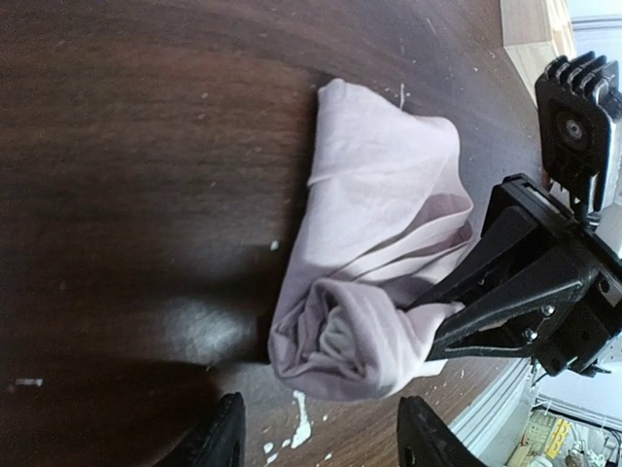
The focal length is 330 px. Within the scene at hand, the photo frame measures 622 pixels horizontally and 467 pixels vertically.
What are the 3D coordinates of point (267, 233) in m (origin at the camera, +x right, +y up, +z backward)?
(-0.017, 0.003, -0.103)

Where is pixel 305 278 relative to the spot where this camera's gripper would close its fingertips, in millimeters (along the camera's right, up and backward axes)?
(-6, 40, -15)

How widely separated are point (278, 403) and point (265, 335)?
3.1 cm

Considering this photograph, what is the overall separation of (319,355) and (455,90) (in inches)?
6.67

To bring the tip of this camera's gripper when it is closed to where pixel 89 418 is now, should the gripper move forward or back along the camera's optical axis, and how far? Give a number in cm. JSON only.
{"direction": "back", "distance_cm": 2.5}

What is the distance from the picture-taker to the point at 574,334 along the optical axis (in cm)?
12.3

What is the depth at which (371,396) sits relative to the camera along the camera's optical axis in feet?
0.302

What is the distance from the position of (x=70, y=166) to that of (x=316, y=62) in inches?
3.41

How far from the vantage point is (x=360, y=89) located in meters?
0.112

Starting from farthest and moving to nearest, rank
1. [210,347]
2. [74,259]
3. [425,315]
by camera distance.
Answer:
[425,315]
[210,347]
[74,259]

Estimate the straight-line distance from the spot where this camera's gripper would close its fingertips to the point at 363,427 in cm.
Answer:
7.9

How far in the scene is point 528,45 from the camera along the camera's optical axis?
0.712ft

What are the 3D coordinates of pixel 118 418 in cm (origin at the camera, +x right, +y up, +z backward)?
(-6.0, -5.2, -7.4)

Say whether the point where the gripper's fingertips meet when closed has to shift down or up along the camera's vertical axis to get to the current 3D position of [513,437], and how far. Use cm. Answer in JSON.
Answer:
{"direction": "down", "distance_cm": 38.9}

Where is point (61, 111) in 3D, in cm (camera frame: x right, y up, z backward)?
(-6.3, 3.2, -5.8)

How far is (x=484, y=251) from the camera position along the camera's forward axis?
0.428 feet

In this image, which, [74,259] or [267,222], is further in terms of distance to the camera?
[267,222]

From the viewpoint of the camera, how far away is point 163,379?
3.29 inches

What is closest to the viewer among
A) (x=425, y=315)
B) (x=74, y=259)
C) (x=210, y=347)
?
(x=74, y=259)

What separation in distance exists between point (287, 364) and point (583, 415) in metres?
0.943

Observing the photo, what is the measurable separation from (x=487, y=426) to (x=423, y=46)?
413 millimetres

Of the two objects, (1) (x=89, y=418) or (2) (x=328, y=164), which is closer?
(1) (x=89, y=418)

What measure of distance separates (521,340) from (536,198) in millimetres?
70

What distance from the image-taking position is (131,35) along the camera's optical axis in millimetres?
65

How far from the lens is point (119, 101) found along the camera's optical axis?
0.067 metres

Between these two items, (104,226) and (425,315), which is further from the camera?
(425,315)

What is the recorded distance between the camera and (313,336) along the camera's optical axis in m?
0.103
